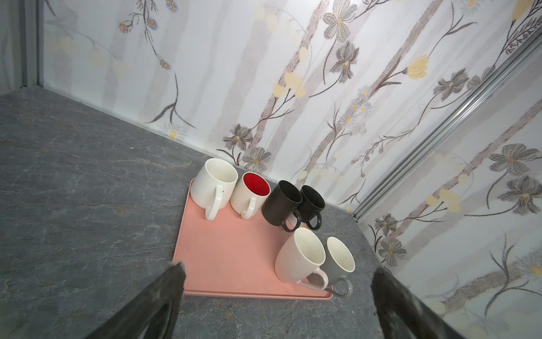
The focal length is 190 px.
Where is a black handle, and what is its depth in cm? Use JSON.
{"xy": [319, 215], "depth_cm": 53.8}
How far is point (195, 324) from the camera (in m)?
0.28
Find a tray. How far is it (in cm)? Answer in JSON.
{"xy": [228, 249], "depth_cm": 40.4}
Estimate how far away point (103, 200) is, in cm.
33.8
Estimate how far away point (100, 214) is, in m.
0.32
